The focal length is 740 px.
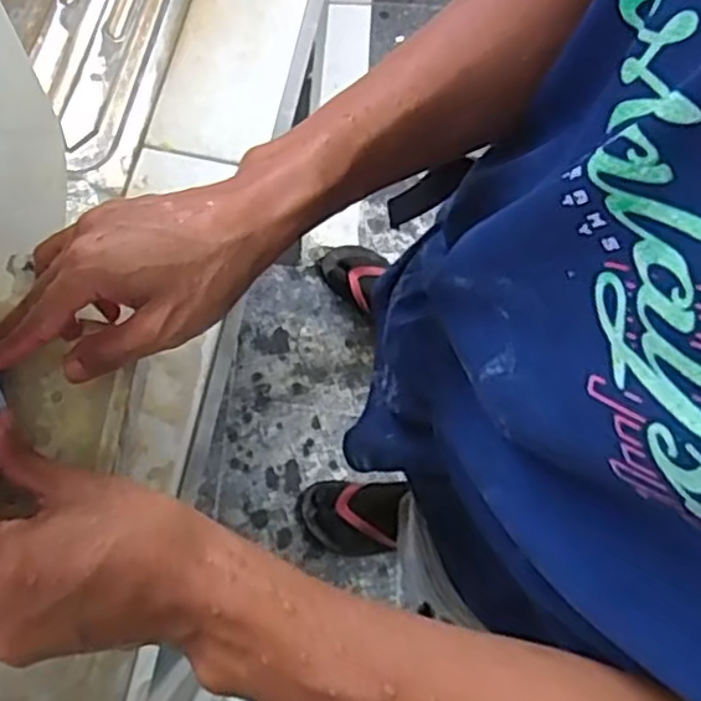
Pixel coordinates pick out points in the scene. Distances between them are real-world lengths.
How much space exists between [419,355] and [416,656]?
0.586 ft

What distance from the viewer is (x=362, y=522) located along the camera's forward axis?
1336mm

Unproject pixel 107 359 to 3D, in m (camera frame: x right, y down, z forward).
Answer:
(-0.116, 0.004, 0.349)

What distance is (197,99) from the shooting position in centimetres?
59.5

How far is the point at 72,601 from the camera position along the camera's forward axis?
307 mm

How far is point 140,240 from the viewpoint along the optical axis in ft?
1.073

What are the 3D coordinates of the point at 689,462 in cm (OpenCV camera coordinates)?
(9.2, 2.6, 25.7)

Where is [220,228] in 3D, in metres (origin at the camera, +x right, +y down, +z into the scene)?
(-0.060, -0.055, 0.334)

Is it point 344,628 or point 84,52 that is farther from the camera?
point 84,52

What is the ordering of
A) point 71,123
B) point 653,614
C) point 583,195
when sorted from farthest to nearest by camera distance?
1. point 71,123
2. point 653,614
3. point 583,195

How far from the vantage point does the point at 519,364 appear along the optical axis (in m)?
0.348

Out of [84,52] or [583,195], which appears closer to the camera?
[583,195]

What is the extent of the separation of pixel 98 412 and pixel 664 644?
9.68 inches

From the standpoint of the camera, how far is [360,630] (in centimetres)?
33.9

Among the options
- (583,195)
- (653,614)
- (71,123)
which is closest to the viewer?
(583,195)

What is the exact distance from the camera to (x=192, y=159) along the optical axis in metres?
0.584

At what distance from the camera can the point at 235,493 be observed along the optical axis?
1.347 meters

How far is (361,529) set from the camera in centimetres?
134.2

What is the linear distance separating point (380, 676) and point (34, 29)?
0.580 m

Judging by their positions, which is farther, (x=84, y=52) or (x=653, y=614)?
(x=84, y=52)

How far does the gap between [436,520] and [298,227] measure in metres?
0.249

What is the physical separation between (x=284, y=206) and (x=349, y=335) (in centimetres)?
107.9
